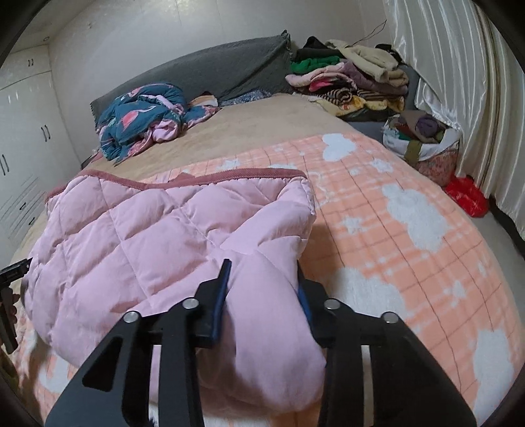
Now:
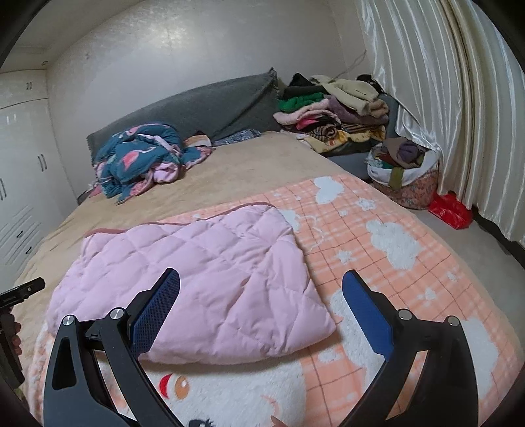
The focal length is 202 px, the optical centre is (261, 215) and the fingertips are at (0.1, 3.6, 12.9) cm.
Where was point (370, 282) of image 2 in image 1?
[385, 262]
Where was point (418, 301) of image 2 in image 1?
[443, 296]
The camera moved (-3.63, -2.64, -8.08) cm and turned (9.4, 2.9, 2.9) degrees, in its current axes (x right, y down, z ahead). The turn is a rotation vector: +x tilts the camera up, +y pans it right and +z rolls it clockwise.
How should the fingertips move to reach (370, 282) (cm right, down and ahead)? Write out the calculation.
Match in image 1: (385, 262)
Lens distortion: too large to triangulate
Estimated depth ≈ 27.7 cm
Right of the camera ≈ 17.5 cm
Down from the camera ≈ 10.8 cm
Offset = (right, down, depth) − fingertips = (17.5, 10.8, 27.7) − (0.1, 3.6, 12.9) = (17.4, 7.2, 14.8) cm
Between the fingers? no
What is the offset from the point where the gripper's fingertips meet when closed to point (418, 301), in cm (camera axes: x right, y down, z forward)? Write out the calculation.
Match in image 1: (443, 296)
Lens distortion: too large to triangulate
Estimated depth ≈ 21.2 cm
Right of the camera ≈ 23.4 cm
Down from the camera ≈ 12.8 cm
Offset = (right, down, depth) − fingertips = (23.4, 12.8, 21.2) − (0.1, 3.6, 12.9) = (23.3, 9.2, 8.3) cm
Between the fingers? no
